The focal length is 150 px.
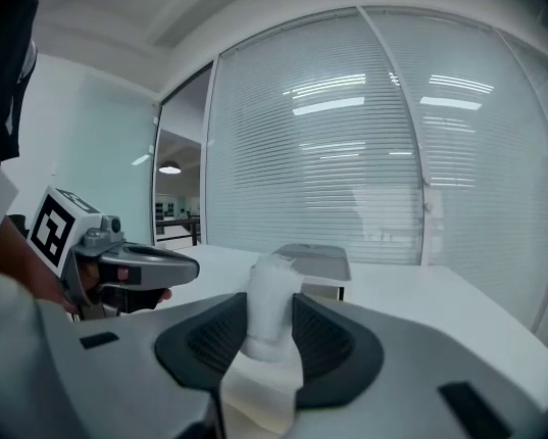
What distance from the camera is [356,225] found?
1.849ft

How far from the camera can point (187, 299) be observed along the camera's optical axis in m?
0.309

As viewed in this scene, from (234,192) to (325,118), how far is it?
0.577 metres

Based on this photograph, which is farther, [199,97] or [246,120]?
[199,97]

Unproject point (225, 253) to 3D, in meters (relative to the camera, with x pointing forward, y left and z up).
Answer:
(0.725, 0.240, -0.169)

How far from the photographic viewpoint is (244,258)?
0.644 m

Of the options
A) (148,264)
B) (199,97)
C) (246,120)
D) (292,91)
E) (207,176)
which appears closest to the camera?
(148,264)

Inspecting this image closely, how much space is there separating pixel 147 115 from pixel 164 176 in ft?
11.773

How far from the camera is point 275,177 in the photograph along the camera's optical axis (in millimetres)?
710

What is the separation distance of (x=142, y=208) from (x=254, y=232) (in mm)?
1361

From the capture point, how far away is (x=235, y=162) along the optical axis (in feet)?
2.656

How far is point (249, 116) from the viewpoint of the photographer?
0.762 metres

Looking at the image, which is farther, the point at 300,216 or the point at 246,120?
the point at 246,120

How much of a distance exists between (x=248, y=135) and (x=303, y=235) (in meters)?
0.599

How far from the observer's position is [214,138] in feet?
2.863

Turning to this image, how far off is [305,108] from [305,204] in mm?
456

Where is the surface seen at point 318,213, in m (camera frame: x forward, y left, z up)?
(0.629, -0.187, 0.024)

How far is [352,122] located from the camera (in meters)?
0.543

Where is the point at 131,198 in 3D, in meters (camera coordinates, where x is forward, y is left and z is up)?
(1.179, 1.413, 0.211)

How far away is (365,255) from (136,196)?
1911mm

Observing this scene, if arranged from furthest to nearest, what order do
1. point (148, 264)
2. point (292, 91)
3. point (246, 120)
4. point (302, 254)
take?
point (246, 120) > point (292, 91) > point (302, 254) > point (148, 264)

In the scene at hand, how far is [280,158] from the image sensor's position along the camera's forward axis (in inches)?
27.37

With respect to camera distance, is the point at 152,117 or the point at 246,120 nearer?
the point at 246,120
